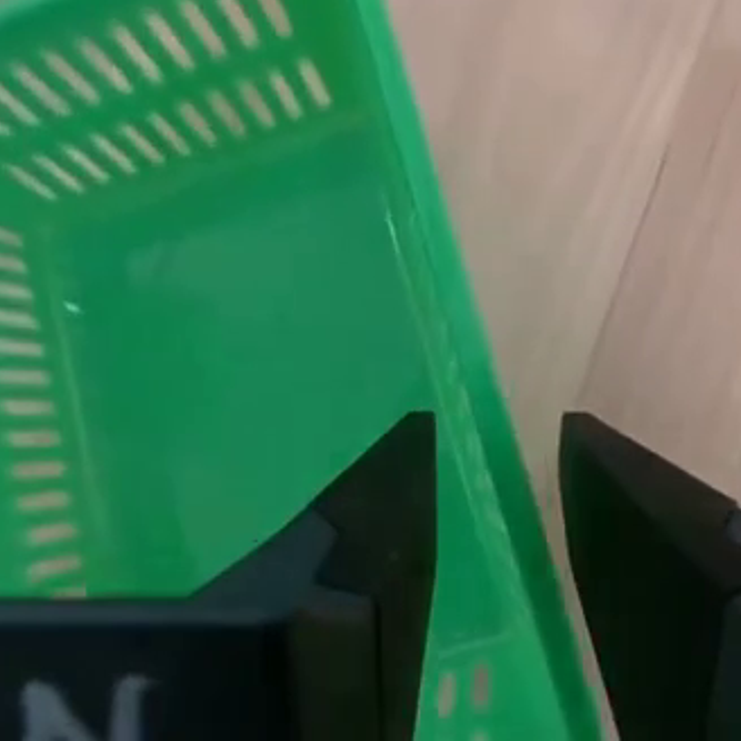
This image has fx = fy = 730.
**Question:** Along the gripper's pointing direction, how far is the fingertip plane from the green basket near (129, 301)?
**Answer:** 3.0 in ahead.

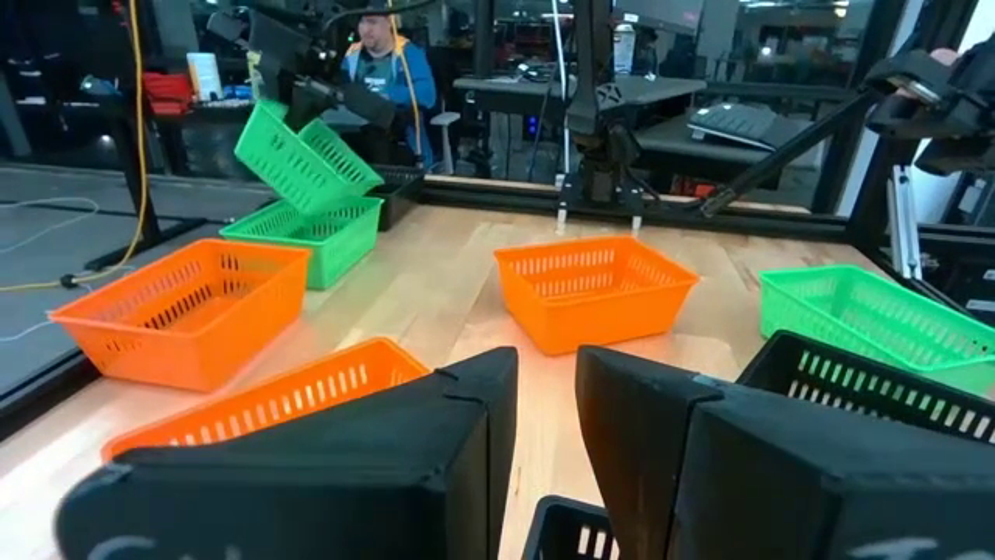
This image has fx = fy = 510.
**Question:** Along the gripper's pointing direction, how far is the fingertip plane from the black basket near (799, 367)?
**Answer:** 9.6 in ahead.

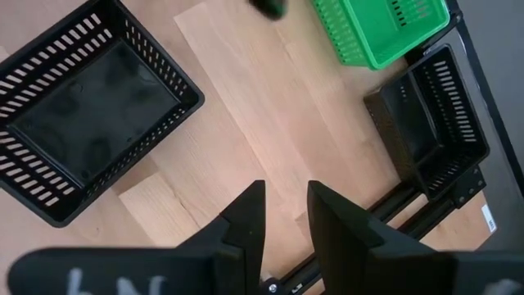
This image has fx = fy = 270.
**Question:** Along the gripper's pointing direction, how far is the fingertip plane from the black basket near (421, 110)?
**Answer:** 10.3 in ahead.

